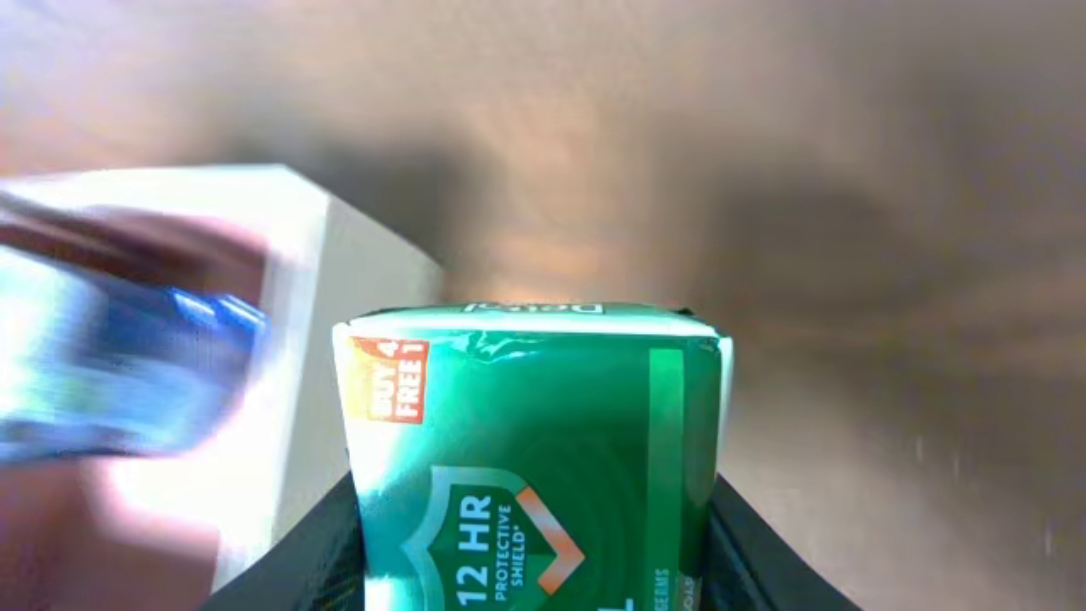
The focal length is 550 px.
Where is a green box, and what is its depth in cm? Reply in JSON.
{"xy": [533, 408], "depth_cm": 6.6}
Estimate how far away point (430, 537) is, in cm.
6.7
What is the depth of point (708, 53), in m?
0.258
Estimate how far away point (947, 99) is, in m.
0.222
